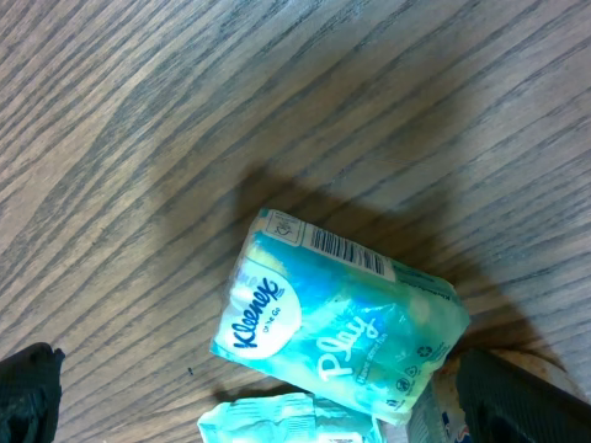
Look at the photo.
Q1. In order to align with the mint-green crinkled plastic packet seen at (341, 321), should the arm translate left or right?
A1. For the mint-green crinkled plastic packet seen at (341, 321), it's right.

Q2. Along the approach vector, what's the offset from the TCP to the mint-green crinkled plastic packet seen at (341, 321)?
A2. Estimated 0.03 m.

